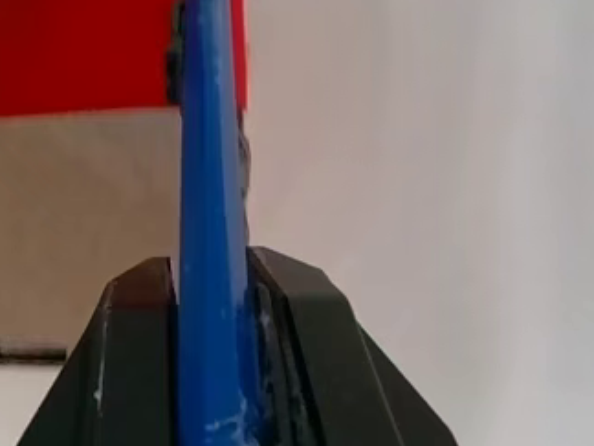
From where the picture was taken, the spot at pixel (94, 246) is about 5 inches away.
The depth at the spot at pixel (301, 347) is 3 inches.
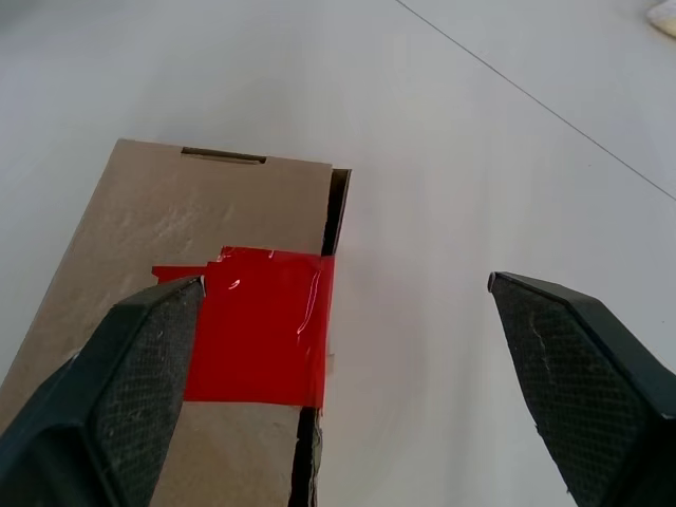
From where the picture was taken, the spot at pixel (317, 219) is about 5 inches away.
The depth at the spot at pixel (158, 228) is 5 inches.
